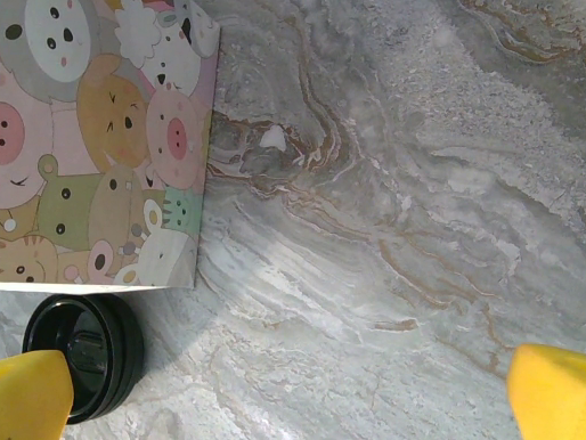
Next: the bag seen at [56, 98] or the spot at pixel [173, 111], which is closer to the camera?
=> the bag seen at [56, 98]
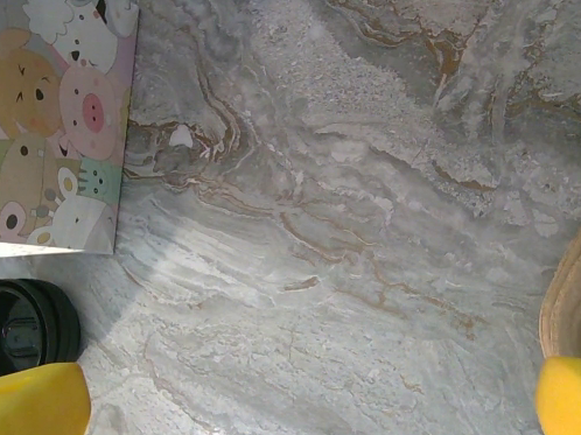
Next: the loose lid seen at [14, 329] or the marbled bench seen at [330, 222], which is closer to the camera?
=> the marbled bench
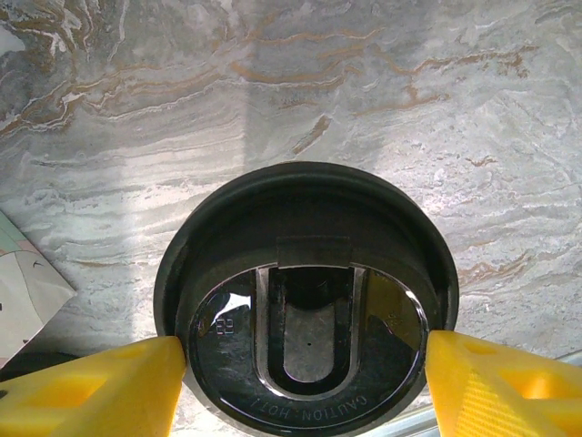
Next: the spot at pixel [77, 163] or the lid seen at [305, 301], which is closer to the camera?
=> the lid seen at [305, 301]
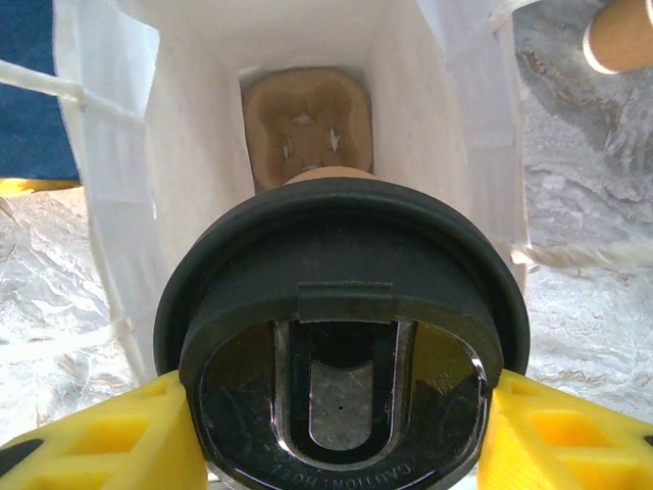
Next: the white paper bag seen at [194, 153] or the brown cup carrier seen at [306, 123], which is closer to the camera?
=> the white paper bag
